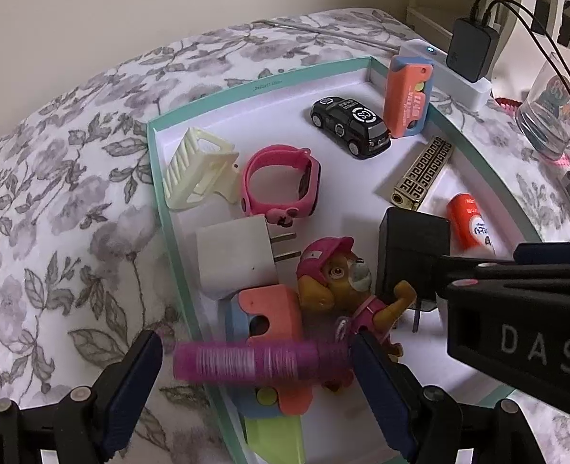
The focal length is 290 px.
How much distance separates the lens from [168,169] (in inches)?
7.35

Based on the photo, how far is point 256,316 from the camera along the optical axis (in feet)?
0.485

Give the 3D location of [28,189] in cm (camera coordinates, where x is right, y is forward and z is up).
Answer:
(-30.5, 25.1, 6.0)

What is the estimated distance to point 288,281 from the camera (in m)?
0.174

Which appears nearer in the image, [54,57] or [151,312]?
[151,312]

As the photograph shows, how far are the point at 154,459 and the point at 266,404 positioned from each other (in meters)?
0.086

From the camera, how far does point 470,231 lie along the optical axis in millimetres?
162

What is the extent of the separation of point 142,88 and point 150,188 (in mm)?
187

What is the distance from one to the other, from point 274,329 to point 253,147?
5.90 inches

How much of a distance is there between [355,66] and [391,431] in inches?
11.82

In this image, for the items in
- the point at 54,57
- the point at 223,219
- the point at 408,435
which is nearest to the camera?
the point at 408,435

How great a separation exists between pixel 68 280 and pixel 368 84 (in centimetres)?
33.7

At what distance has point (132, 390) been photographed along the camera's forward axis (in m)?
0.073

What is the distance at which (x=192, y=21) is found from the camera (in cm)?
37.0

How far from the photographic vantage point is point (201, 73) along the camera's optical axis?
12.19 inches

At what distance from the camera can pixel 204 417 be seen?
0.457 ft

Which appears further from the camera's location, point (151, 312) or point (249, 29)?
point (249, 29)

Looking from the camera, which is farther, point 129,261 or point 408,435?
point 129,261

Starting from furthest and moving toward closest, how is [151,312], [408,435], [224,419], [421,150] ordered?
[421,150] > [151,312] > [224,419] > [408,435]

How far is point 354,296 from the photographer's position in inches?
5.39

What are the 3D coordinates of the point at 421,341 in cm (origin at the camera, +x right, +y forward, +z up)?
(8.2, 15.1, -6.2)

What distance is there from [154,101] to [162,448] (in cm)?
33.5

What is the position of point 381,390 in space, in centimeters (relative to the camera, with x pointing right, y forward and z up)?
(3.3, 8.2, -5.0)
